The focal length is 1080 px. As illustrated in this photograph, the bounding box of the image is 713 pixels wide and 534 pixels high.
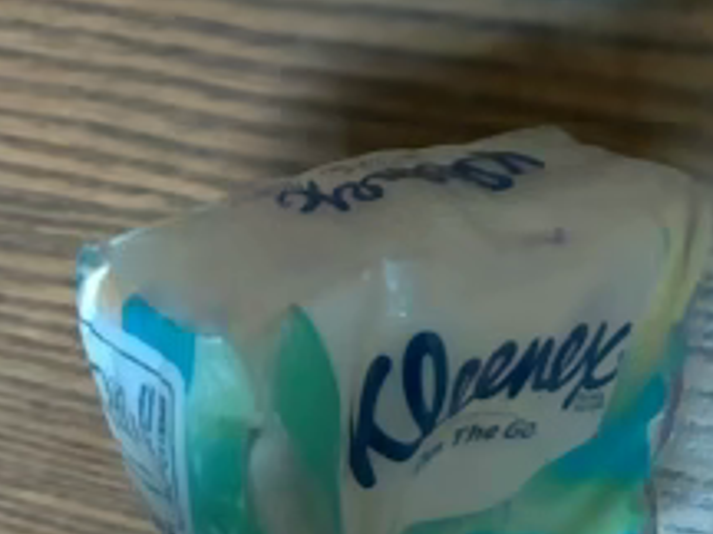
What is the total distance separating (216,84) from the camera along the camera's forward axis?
0.130 meters

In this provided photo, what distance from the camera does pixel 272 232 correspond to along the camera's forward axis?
7.4 centimetres

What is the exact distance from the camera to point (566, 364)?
0.279 feet

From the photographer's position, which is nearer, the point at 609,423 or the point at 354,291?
the point at 354,291

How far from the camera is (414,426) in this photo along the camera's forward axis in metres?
0.074

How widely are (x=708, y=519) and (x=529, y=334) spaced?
63 mm

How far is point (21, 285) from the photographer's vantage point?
0.496 feet

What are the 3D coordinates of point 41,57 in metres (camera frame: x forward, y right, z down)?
(0.136, -0.041, -0.027)

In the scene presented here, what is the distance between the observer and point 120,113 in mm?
135

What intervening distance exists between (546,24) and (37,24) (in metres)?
0.063

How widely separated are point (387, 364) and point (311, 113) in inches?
2.42

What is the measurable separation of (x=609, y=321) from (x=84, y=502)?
0.104m

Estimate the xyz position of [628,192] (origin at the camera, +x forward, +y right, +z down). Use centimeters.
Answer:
(9.3, 2.3, -0.6)

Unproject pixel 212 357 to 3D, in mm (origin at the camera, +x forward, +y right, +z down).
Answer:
(64, -9, 5)

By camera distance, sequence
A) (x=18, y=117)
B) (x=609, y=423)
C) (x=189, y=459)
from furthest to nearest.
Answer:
(x=18, y=117) → (x=609, y=423) → (x=189, y=459)

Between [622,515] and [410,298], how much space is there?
0.038 meters

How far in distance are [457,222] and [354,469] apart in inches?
0.81

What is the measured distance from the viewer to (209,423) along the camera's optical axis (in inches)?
2.54

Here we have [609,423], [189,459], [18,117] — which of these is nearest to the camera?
[189,459]

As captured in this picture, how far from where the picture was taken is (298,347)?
65mm

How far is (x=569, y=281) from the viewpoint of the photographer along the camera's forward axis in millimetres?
84

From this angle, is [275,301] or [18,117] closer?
[275,301]
